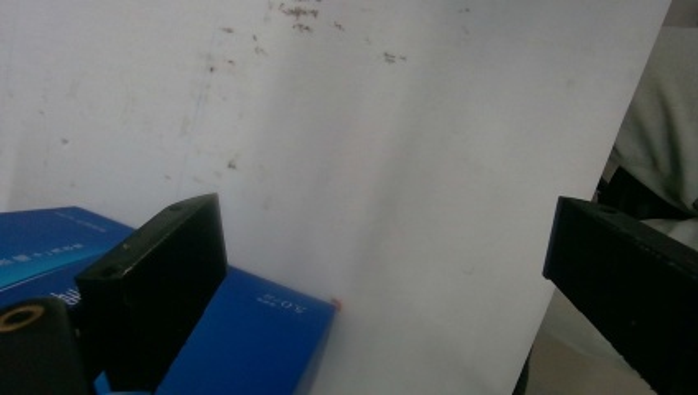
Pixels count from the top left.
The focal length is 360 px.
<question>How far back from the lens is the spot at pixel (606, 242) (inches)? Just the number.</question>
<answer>3.0</answer>
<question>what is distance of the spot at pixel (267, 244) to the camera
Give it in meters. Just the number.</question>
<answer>0.280</answer>
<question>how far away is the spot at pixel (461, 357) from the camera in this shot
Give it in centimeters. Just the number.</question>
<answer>26.6</answer>
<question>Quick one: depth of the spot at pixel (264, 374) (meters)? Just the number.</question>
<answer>0.183</answer>
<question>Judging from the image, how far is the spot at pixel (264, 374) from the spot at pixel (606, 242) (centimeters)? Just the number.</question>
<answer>16.7</answer>
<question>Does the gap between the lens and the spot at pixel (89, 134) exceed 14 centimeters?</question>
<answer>yes</answer>
